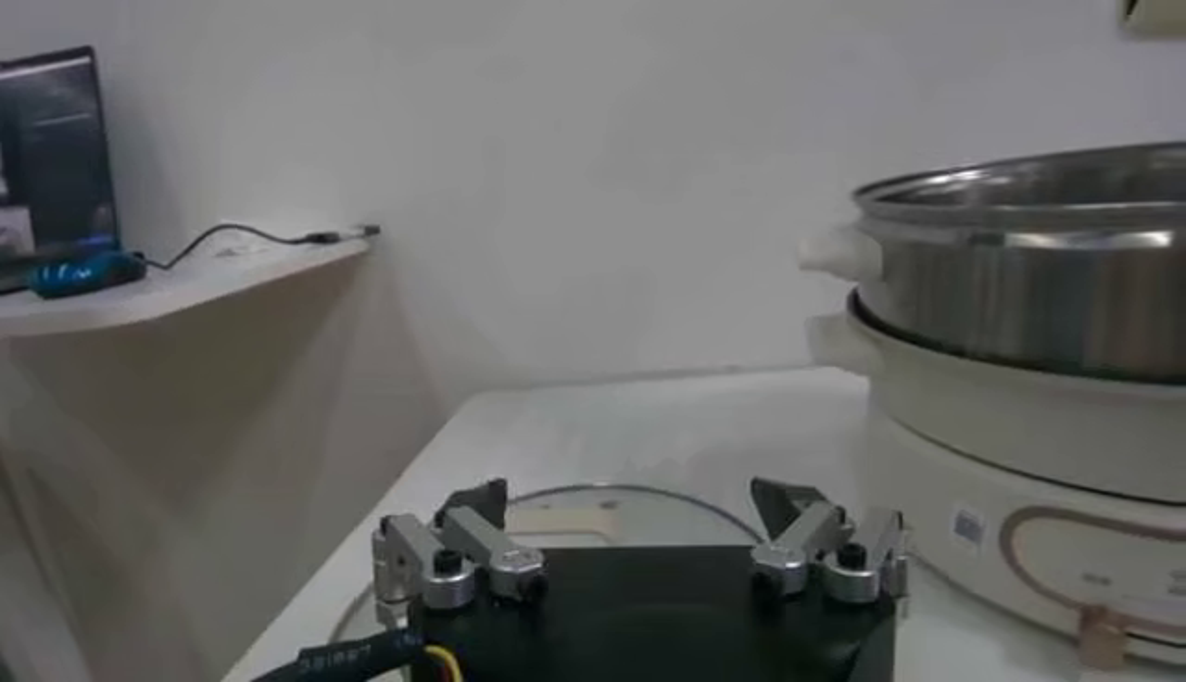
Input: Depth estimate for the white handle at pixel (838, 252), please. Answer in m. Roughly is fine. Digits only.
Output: 0.35
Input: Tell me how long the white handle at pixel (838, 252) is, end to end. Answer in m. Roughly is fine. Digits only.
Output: 0.05
